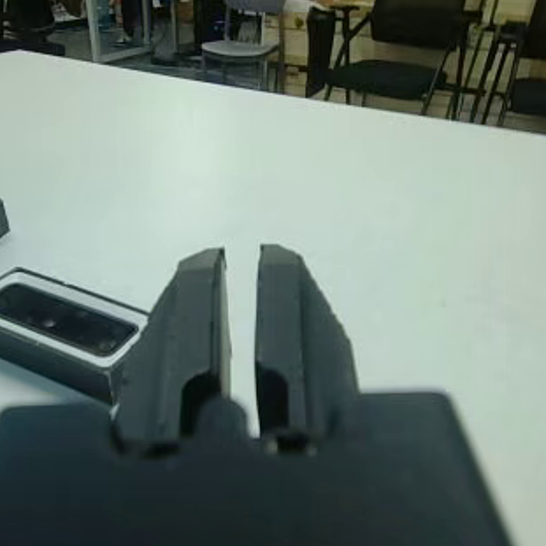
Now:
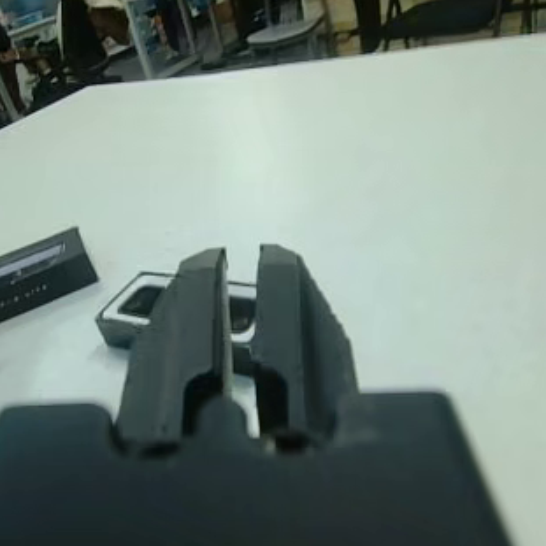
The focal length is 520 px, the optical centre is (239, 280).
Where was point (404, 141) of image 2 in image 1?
[314, 192]
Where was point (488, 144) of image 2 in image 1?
[386, 215]
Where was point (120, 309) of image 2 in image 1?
out of view
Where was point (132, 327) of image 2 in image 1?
out of view
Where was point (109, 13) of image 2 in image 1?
out of view
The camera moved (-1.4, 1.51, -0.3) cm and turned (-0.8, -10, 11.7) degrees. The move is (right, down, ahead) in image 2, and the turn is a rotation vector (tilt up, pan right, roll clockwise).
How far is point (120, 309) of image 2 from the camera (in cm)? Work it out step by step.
In image 1: out of view, so can't triangulate
Depth by eye ~ 29.9 cm
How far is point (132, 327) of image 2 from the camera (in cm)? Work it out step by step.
In image 1: out of view, so can't triangulate
Depth by eye ~ 28.6 cm
